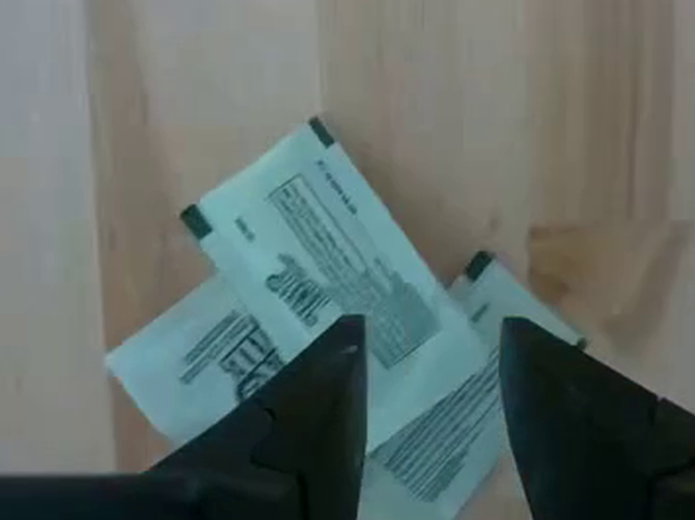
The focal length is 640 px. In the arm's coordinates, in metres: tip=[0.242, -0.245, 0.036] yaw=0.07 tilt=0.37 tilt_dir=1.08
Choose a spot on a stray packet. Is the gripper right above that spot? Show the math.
Stray packet: at (301, 238)
Where the gripper would land: (408, 323)
Gap right in the image ≈ -0.022 m
Gap up in the image ≈ 0.018 m
Image right, in the arm's axes = (cos(yaw), sin(yaw)) = (cos(0.07), sin(0.07)) = (0.998, 0.070)
Image up, in the arm's axes = (-sin(yaw), cos(yaw)) = (-0.070, 0.998)
Move = gap right × image right + gap up × image up = -0.022 × (0.998, 0.070) + 0.018 × (-0.070, 0.998) = (-0.023, 0.016) m
Target = tip + move = (0.242, -0.245) + (-0.023, 0.016) = (0.219, -0.229) m
Length of the move = √((-0.023)² + 0.016²) = 0.028 m
Lined up (within 0.02 m)? 0.028 ≥ 0.02, so no
